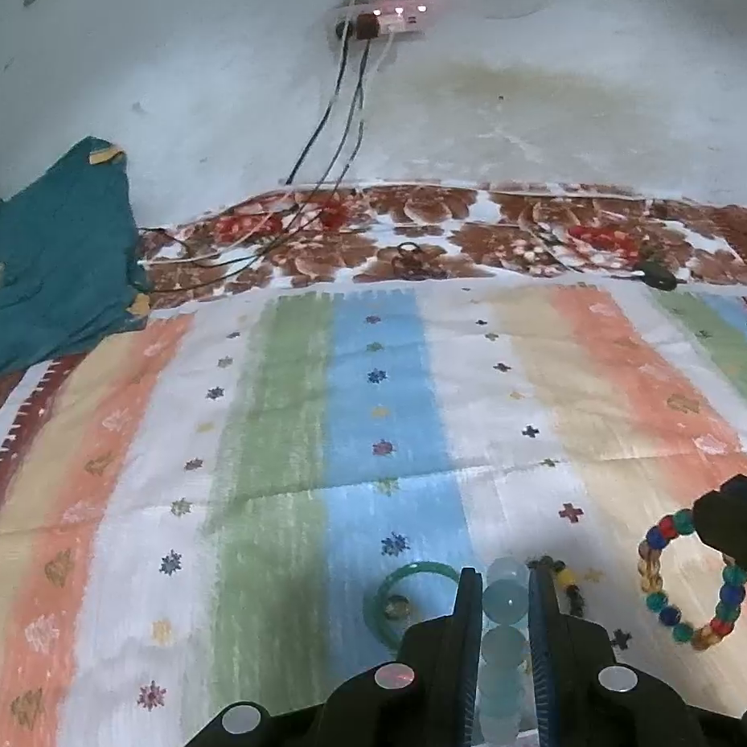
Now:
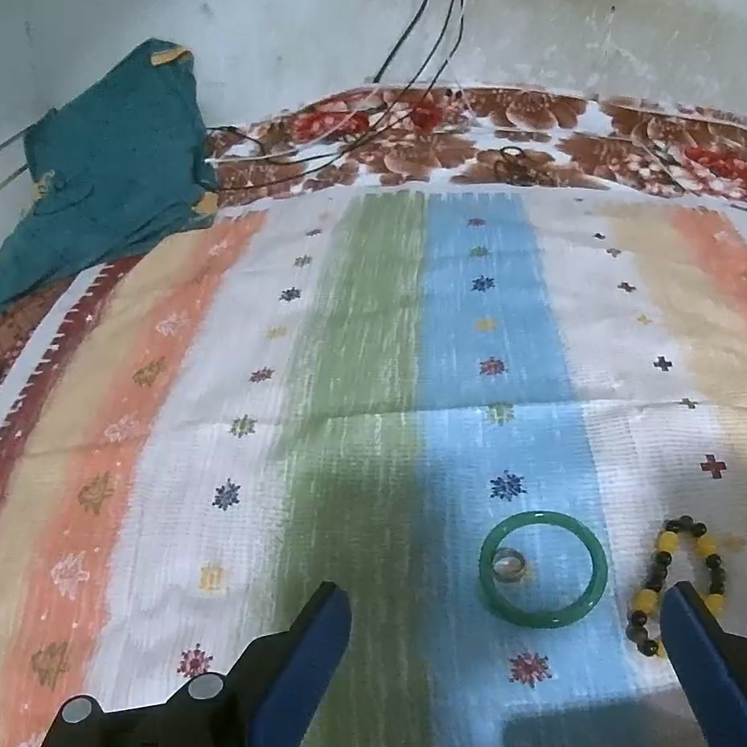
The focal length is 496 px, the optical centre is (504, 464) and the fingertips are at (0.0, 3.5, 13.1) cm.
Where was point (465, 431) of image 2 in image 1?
[360, 503]
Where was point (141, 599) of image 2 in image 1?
[104, 651]
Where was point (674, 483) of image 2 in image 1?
[536, 530]
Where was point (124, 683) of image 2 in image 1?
[94, 718]
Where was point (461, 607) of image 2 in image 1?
[361, 642]
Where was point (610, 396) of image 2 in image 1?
[482, 464]
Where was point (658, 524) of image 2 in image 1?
[522, 564]
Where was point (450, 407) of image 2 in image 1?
[348, 484]
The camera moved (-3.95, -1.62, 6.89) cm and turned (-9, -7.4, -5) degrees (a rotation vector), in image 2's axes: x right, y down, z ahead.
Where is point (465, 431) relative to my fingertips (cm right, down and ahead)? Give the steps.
Same point in image 1: (360, 503)
Lens distortion: too large to triangulate
Estimated depth ≈ 33.7 cm
Right of the camera = (x - centre x) × depth / focal length = (465 - 504) × 33.7 / 496 = -2.6 cm
Down from the camera = (y - centre y) × depth / focal length = (431 - 464) × 33.7 / 496 = -2.2 cm
Offset = (right, down, depth) - fingertips = (-2.6, -2.2, 33.7) - (0.0, 3.5, 13.1) = (-2.6, -5.7, 20.6) cm
Is that point where the fingertips would close? no
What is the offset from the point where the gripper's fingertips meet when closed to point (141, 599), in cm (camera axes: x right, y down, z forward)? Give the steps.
Same point in image 1: (104, 651)
Lens distortion: too large to triangulate
Estimated depth ≈ 24.0 cm
Right of the camera ≈ -22.7 cm
Down from the camera ≈ 8.5 cm
Offset = (right, down, depth) - fingertips = (-22.7, 8.5, 24.0) - (0.0, 3.5, 13.1) = (-22.7, 5.0, 10.9) cm
Is that point where the fingertips would close? no
